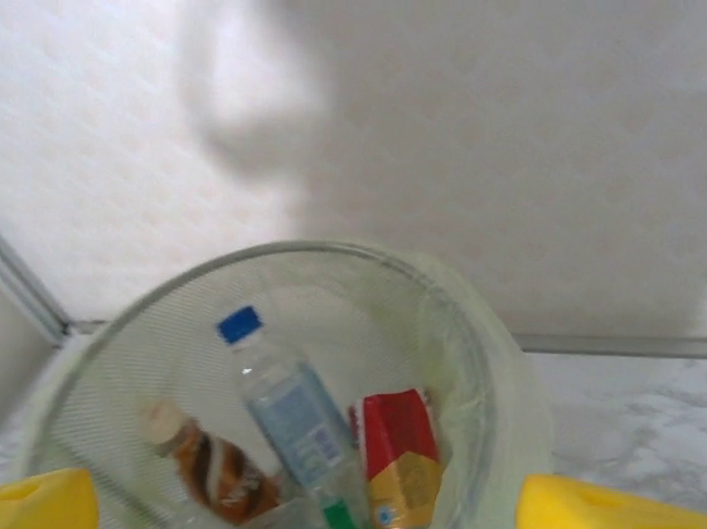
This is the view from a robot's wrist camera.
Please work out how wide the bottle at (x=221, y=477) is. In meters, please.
My estimate is 0.046m.
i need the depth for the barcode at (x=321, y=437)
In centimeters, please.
Depth: 36.2cm.
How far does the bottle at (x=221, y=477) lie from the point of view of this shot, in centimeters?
About 38.6cm from the camera.
